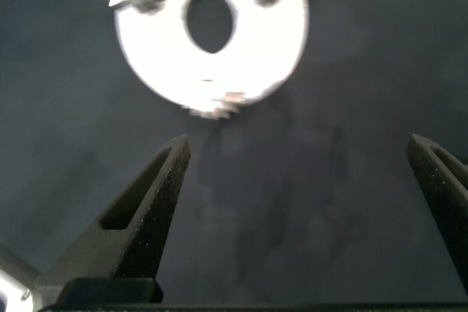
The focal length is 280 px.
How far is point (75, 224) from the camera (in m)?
0.259
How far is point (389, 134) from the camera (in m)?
0.241
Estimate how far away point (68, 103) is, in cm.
23.6
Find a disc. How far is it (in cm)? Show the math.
Position in the image: (156, 60)
Edge pixels: (126, 59), (299, 59)
Apparent size = 299 - 126 = 173 px
Actual size ≈ 14.0 cm
Depth = focal length * actual size / apparent size = 280 * 14.0 / 173 = 22.7 cm
